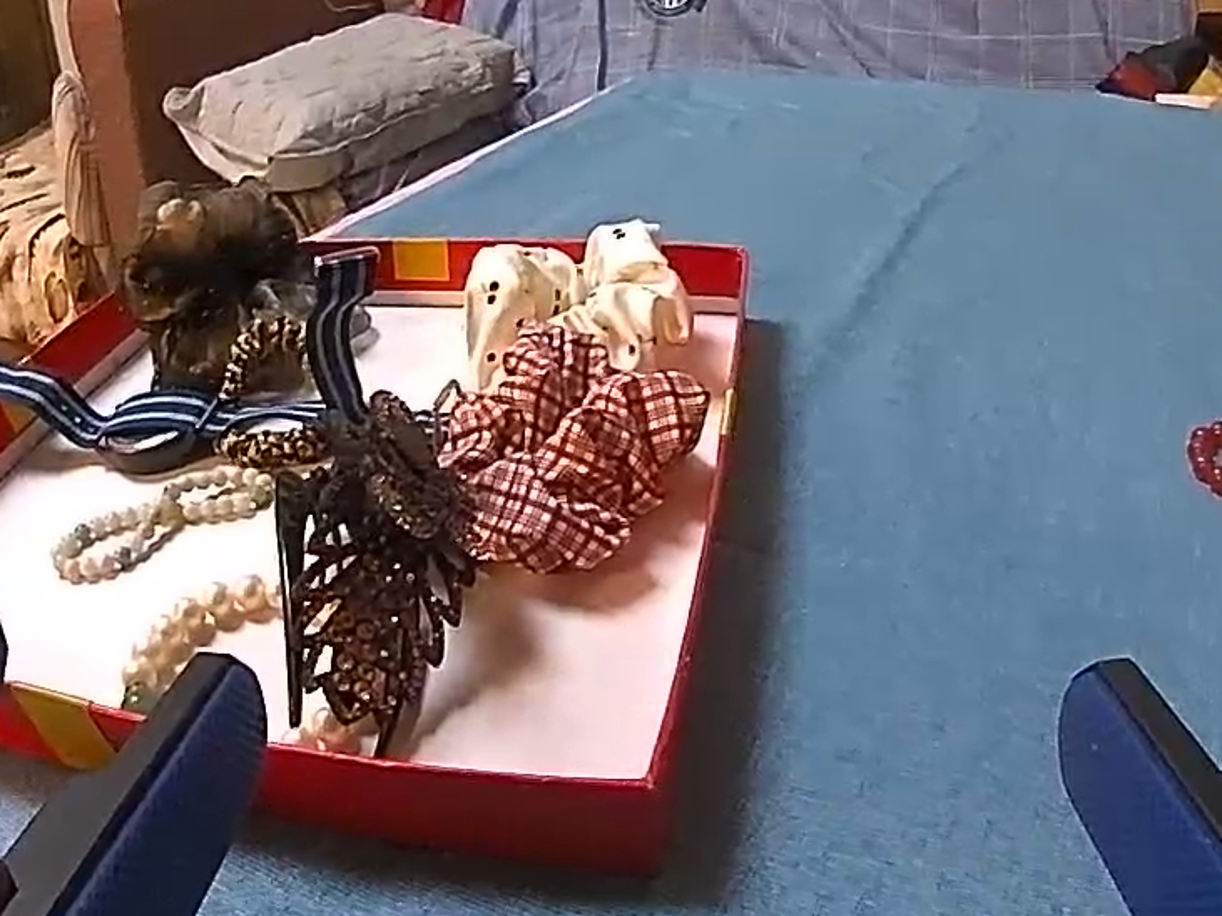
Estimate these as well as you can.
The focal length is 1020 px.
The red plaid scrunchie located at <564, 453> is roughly 6.8 centimetres across.
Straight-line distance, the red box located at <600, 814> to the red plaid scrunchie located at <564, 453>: 10.8 centimetres.
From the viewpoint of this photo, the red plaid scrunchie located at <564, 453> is 26.7 centimetres away.
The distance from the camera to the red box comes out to 18.1 centimetres.
